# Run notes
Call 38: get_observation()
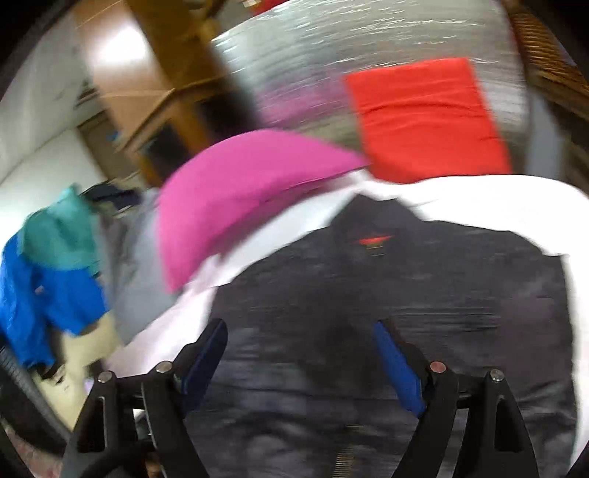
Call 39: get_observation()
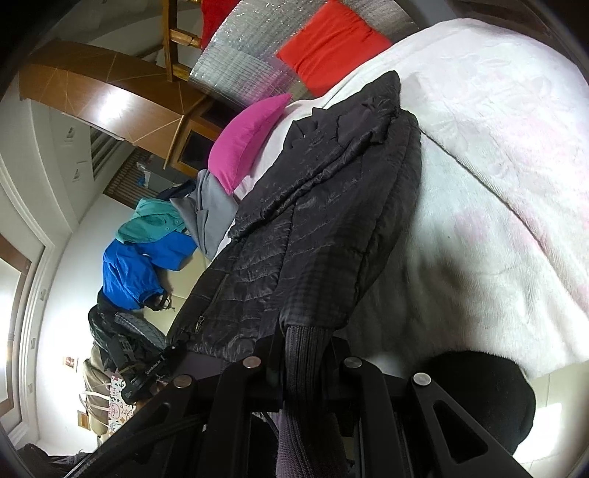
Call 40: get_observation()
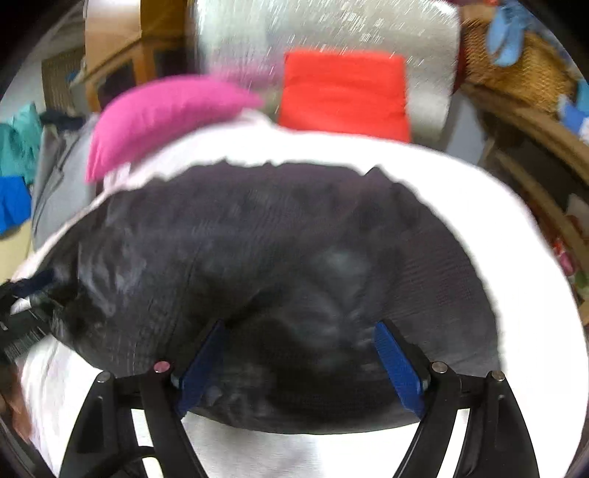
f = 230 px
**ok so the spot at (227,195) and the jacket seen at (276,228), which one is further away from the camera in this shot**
the spot at (227,195)

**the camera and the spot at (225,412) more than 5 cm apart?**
yep

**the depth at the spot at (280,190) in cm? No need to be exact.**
23 cm

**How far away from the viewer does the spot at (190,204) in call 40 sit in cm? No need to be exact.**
22 cm

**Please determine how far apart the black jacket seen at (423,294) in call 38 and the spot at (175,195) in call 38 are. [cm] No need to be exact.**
42 cm

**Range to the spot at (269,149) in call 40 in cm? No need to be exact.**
42 cm

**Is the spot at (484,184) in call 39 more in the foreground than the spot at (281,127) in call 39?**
yep

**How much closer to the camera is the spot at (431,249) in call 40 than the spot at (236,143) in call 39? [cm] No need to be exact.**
47 cm

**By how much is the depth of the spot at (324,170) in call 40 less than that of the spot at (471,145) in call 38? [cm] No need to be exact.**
9 cm

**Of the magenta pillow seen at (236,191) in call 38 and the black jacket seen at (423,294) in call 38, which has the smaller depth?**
the black jacket

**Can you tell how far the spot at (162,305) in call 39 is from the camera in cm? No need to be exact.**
74 cm

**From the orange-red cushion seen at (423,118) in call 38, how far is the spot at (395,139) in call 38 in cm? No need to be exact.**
9 cm

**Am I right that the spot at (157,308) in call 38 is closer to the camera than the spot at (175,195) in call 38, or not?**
nope

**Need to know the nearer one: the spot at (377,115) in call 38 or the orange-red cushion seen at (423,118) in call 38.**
the orange-red cushion seen at (423,118) in call 38

